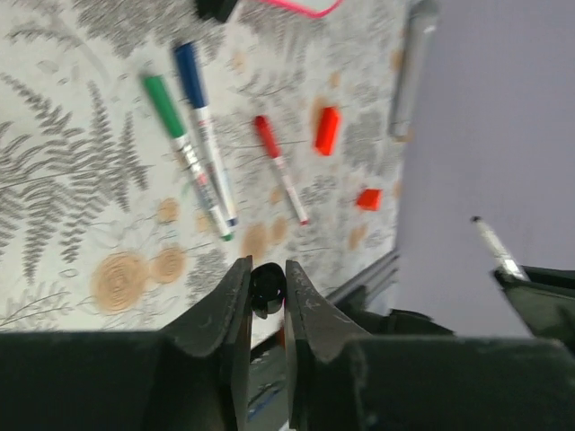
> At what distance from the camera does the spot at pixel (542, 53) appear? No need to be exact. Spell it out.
Six hundred fifty-seven millimetres
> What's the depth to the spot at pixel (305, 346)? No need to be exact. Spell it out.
Sixty-eight millimetres
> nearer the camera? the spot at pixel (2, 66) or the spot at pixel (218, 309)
The spot at pixel (218, 309)
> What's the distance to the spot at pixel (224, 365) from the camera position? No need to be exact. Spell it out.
Sixty-four millimetres
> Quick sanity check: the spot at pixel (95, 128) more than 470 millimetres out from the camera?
No
